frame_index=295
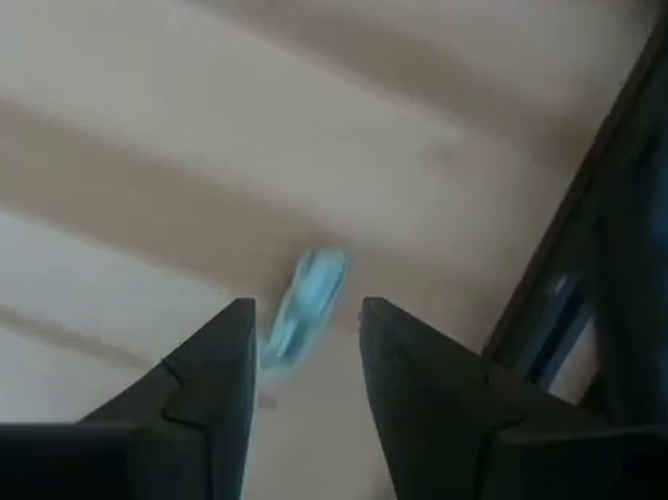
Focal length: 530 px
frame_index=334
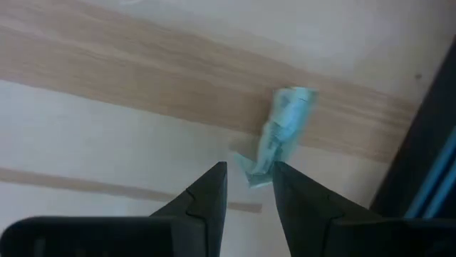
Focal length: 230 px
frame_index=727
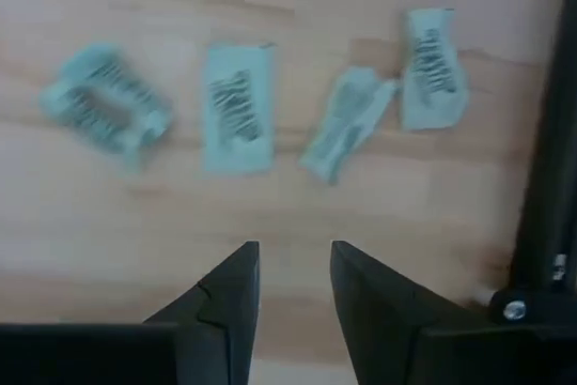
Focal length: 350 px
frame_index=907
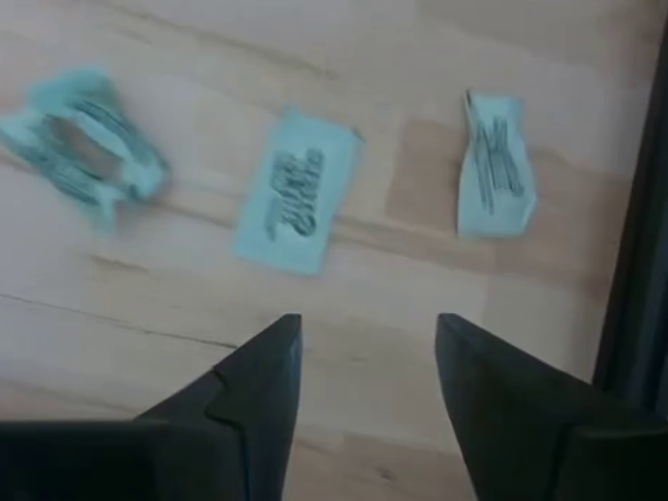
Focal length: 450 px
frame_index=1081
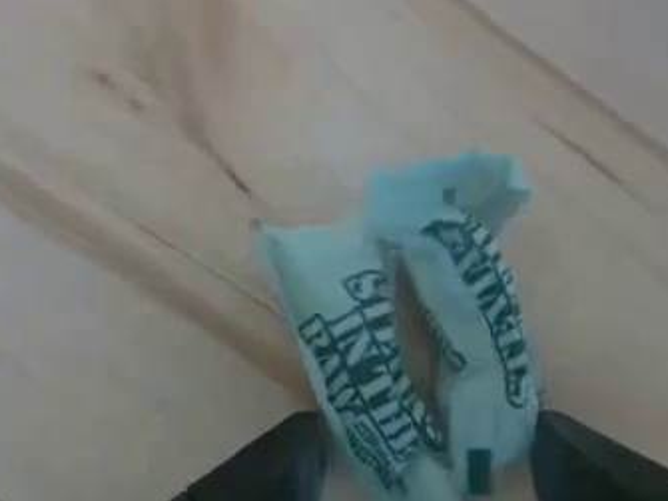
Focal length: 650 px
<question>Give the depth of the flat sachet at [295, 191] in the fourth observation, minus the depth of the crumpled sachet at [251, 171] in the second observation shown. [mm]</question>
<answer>66</answer>
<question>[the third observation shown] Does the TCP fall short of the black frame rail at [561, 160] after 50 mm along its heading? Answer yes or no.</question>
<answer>Yes</answer>
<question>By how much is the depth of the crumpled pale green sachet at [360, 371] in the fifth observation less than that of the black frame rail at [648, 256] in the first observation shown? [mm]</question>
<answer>82</answer>
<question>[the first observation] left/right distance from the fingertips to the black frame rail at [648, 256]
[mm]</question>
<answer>121 to the right</answer>
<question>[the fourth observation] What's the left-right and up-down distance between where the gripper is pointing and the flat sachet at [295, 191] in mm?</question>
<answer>23 to the left, then 15 up</answer>
